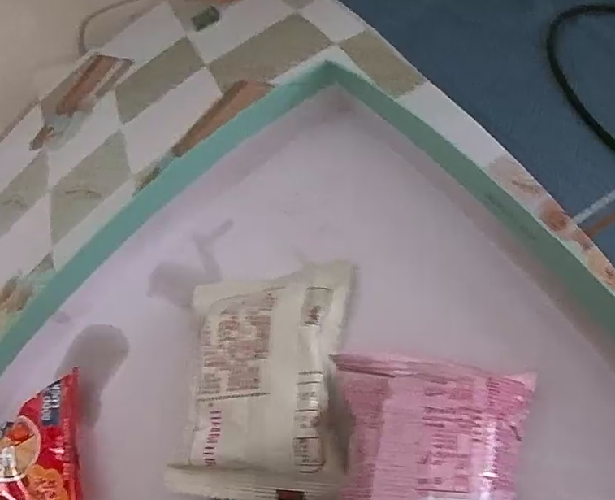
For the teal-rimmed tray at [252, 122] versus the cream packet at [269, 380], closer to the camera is the cream packet.
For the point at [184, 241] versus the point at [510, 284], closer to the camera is the point at [510, 284].
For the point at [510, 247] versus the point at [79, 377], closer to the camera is the point at [510, 247].
